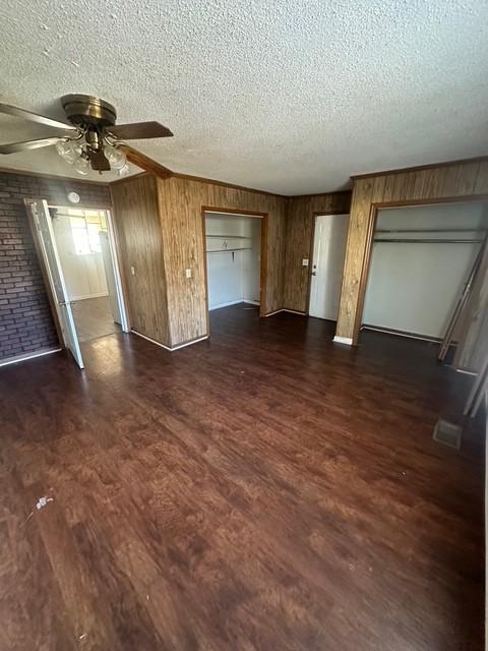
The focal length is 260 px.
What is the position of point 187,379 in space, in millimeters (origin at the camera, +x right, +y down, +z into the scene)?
(-678, 654, 3146)

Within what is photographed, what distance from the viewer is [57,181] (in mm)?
3586

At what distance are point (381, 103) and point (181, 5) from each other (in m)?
1.32

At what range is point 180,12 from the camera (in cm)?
97

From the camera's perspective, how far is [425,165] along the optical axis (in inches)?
117

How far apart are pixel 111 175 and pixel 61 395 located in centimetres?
282

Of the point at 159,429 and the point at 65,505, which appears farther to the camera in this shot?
the point at 159,429

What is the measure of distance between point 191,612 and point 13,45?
8.70 ft

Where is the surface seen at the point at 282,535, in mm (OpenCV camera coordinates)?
(223, 1226, 1528)

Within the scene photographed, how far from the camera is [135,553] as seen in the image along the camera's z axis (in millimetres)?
1440

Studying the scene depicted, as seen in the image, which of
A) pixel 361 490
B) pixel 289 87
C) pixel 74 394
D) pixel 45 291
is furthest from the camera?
pixel 45 291

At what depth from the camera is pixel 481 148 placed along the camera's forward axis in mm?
2436

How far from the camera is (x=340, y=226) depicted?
4.88m

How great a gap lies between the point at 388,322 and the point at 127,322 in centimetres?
459

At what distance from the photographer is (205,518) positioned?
162cm

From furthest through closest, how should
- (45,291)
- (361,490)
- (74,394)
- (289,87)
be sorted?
(45,291)
(74,394)
(361,490)
(289,87)

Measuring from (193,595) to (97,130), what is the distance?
8.79 feet

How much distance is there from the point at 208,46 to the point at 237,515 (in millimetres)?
2461

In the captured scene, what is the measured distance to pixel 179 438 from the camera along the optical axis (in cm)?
225

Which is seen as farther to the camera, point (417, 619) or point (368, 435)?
point (368, 435)

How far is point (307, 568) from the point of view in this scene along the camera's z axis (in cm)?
138

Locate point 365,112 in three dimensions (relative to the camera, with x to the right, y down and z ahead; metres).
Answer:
(0.82, -1.43, 1.76)
